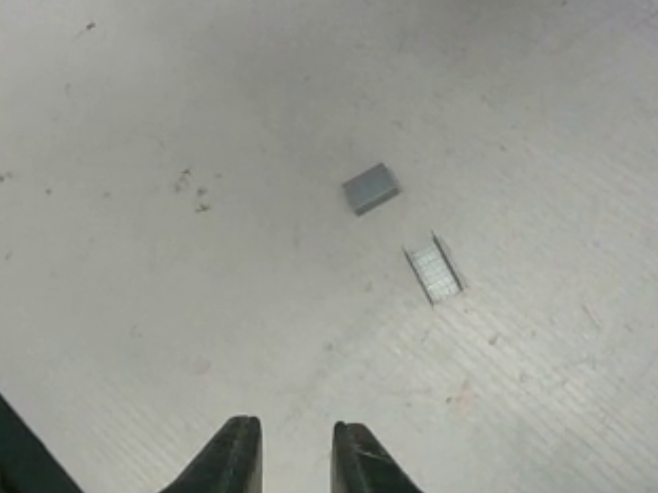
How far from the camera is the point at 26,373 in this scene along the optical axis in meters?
0.34

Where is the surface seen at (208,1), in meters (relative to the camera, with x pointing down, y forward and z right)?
(-0.108, 0.381, -0.054)

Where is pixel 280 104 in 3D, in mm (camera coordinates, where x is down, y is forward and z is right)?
(-58, 353, -20)

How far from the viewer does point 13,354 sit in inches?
13.57

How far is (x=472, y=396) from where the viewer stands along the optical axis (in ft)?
0.96

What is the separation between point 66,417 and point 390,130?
17.3 centimetres

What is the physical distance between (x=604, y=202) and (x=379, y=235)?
8.2 cm

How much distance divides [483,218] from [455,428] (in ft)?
0.26

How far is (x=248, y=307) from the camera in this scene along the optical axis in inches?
12.79

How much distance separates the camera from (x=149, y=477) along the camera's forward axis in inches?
12.22

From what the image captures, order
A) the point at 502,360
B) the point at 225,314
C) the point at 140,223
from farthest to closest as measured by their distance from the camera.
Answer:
the point at 140,223 > the point at 225,314 > the point at 502,360

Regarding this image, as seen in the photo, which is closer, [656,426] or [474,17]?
[656,426]

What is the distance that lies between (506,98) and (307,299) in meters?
0.11

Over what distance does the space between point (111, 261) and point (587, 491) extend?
207 mm

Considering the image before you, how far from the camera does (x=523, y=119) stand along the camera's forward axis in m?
0.32

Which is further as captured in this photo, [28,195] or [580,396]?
[28,195]

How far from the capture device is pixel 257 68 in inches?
14.26

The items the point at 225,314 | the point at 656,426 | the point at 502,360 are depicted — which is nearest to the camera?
the point at 656,426

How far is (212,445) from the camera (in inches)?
4.94

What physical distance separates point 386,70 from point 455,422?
145mm

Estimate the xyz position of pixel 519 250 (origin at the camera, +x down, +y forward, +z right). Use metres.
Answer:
(0.002, 0.306, 0.069)

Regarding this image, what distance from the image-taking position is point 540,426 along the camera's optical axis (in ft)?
0.93
